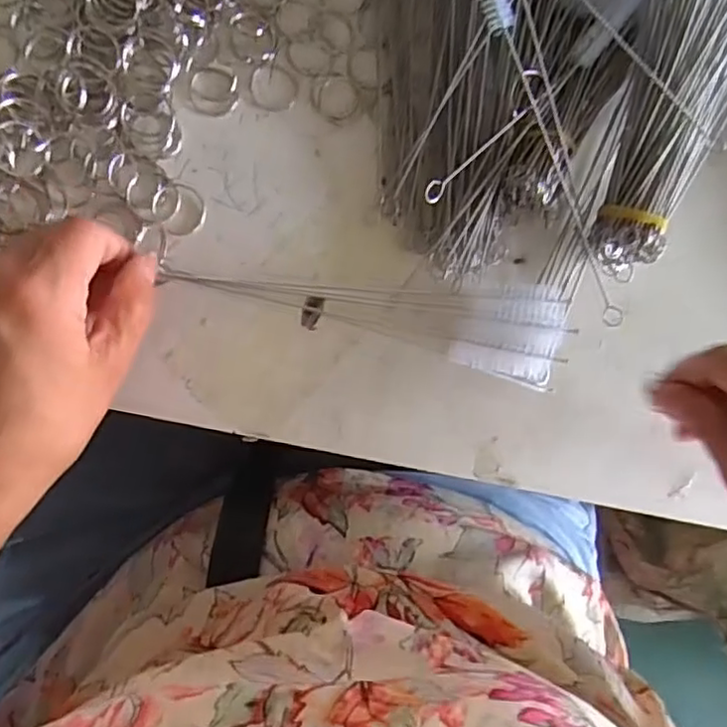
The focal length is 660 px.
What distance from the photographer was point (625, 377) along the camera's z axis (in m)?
0.346

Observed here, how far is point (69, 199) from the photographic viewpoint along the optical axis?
310 mm

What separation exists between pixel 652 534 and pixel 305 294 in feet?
2.476

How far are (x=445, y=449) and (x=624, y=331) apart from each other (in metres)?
0.114

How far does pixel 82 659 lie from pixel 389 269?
23.7cm

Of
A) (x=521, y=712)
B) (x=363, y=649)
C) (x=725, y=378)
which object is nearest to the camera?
(x=521, y=712)

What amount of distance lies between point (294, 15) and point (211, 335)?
16.8 cm

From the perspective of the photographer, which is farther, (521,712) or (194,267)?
(194,267)

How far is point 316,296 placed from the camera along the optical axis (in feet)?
1.075

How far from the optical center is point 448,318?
1.073 ft

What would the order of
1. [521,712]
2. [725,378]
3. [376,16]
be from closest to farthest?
1. [521,712]
2. [725,378]
3. [376,16]

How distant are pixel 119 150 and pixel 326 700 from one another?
25.5 centimetres

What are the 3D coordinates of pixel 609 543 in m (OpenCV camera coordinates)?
(0.361, 0.265, 0.970)

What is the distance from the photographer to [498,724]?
19.6cm

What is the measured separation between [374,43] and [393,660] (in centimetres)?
29.2

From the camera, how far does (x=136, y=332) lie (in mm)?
281

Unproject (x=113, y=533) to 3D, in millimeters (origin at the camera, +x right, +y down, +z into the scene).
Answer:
(-140, 96, 371)

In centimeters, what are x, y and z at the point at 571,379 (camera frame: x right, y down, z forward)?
(10.8, 0.8, 34.2)

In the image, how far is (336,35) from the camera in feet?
1.111

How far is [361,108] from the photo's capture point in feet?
1.108

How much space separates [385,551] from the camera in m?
0.325

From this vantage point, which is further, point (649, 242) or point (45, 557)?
point (45, 557)
